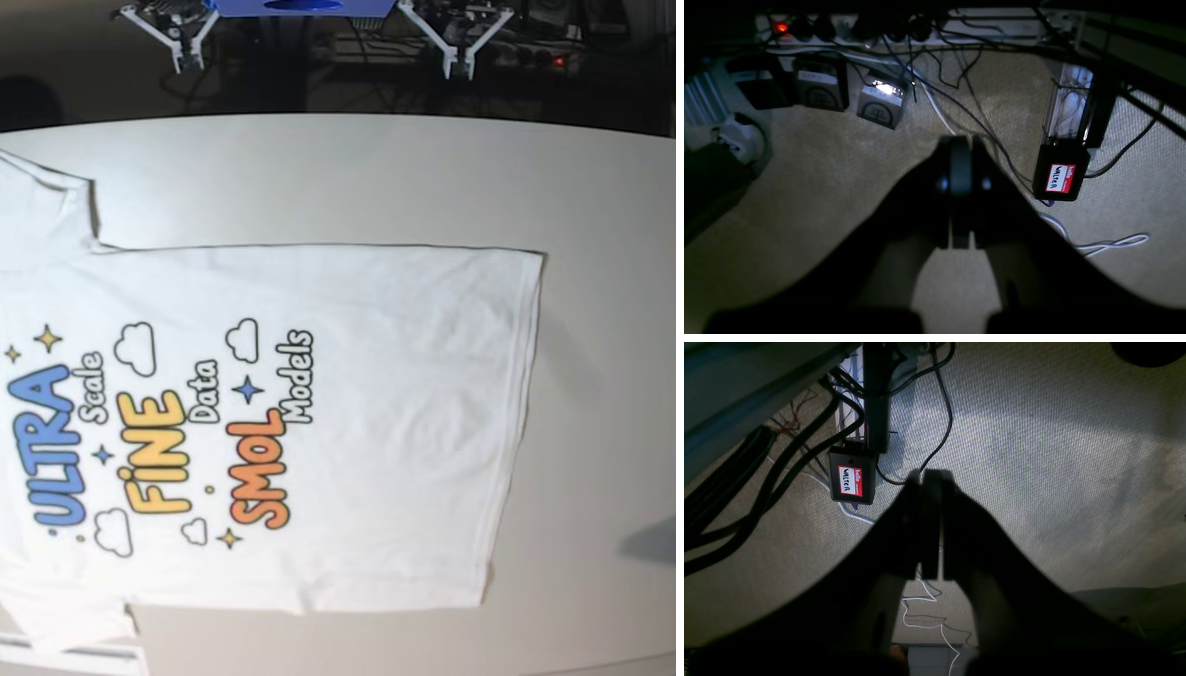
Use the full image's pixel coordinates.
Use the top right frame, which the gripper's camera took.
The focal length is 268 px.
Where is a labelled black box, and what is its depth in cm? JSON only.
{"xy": [1060, 178], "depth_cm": 60.2}
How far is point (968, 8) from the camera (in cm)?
43.6
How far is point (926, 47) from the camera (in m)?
0.550
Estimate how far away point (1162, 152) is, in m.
0.612
